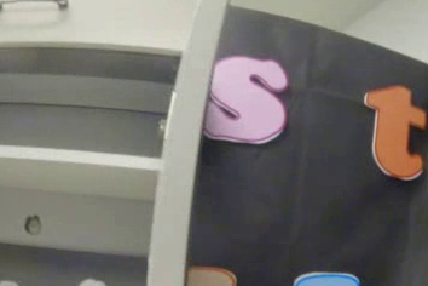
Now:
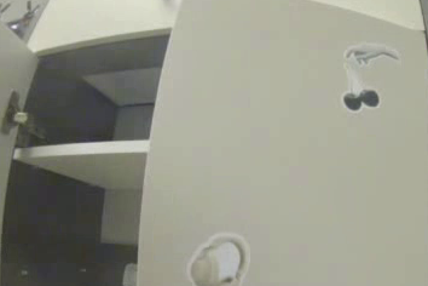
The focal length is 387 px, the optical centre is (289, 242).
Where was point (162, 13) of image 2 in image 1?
out of view
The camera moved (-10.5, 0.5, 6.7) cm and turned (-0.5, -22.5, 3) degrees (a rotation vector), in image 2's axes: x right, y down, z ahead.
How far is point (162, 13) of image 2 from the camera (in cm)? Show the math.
Same point in image 1: out of view, so can't triangulate
Estimated depth ~ 38.8 cm
